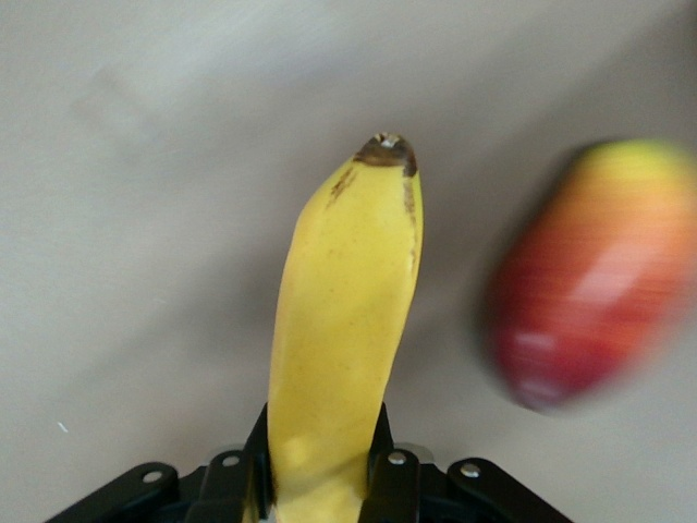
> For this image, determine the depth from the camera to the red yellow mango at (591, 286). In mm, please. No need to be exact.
Its depth is about 157 mm.
